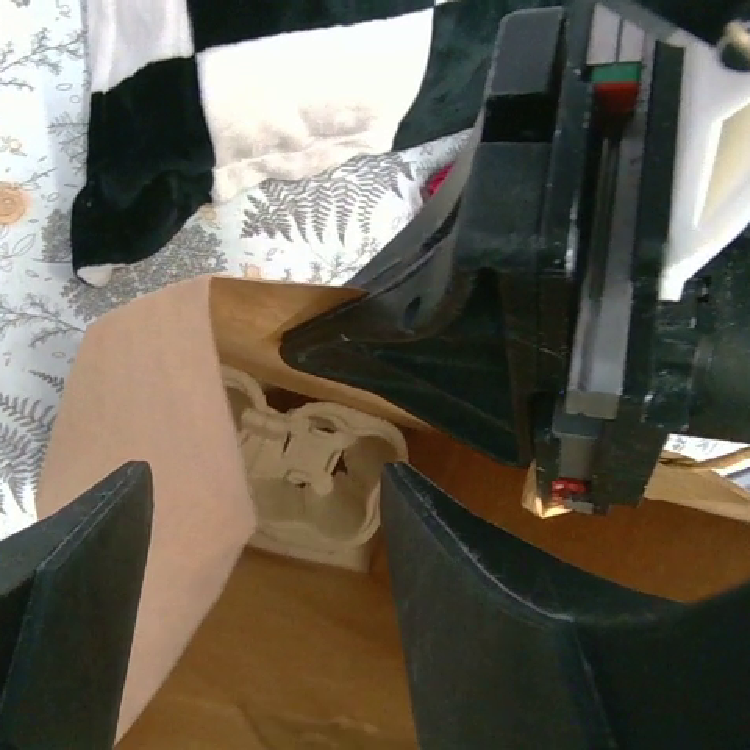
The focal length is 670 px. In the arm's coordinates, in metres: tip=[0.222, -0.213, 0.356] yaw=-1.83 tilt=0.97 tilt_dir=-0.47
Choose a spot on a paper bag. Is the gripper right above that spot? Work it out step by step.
Paper bag: at (707, 535)
Spot straight below the gripper: (132, 437)
Gap right in the image ≈ 0.173 m
Gap up in the image ≈ -0.030 m
Image right, in the arm's axes = (cos(yaw), sin(yaw)) = (cos(-1.83), sin(-1.83)) = (-0.256, -0.967)
Image up, in the arm's axes = (-sin(yaw), cos(yaw)) = (0.967, -0.256)
Move = gap right × image right + gap up × image up = 0.173 × (-0.256, -0.967) + (-0.030) × (0.967, -0.256) = (-0.073, -0.160) m
Goal = tip + move = (0.222, -0.213) + (-0.073, -0.160) = (0.149, -0.373) m
Distance to move = √((-0.073)² + (-0.160)²) = 0.176 m
Lined up (within 0.02 m)? 0.176 ≥ 0.02, so no
